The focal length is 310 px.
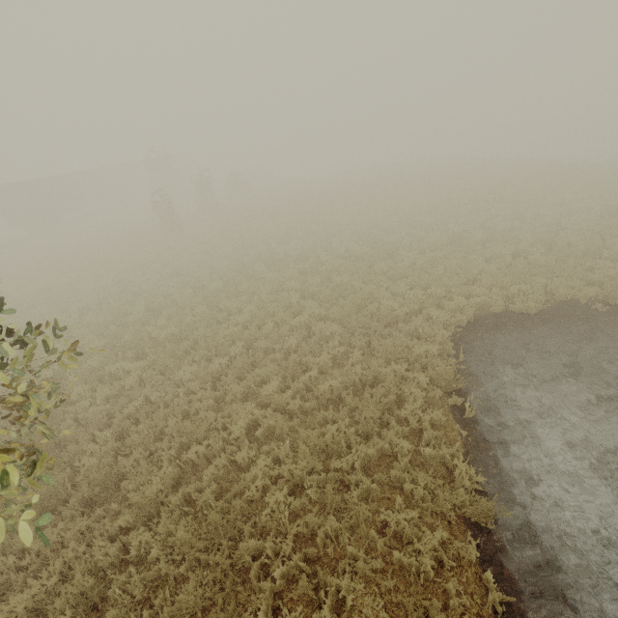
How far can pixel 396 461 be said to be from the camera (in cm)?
602

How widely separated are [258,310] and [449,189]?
64.2ft

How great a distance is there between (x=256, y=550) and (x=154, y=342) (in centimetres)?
831

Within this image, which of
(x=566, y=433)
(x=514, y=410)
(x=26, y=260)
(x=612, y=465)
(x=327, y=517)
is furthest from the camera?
(x=26, y=260)

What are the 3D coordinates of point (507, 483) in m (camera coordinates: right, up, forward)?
(3.50, -3.08, 5.46)

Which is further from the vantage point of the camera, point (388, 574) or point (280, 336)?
point (280, 336)

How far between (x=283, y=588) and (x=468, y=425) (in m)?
4.53

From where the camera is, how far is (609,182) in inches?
752

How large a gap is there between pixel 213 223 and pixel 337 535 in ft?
79.9

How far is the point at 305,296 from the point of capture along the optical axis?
12.4 meters

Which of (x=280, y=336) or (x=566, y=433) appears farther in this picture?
(x=280, y=336)

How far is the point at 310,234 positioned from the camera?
18531 mm

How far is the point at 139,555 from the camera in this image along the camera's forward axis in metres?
5.25

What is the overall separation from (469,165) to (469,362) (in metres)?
29.5

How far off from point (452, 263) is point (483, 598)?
1029cm

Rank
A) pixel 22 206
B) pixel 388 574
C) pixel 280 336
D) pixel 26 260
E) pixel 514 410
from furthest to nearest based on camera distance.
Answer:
pixel 22 206, pixel 26 260, pixel 280 336, pixel 514 410, pixel 388 574

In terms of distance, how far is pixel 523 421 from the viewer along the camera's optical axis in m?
6.49

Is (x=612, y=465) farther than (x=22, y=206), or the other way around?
(x=22, y=206)

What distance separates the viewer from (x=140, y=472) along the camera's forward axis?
614 cm

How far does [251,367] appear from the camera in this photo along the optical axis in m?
8.96

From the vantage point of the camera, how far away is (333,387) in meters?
7.41

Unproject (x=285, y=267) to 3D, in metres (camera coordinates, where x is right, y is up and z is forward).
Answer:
(-1.09, 1.89, 14.20)
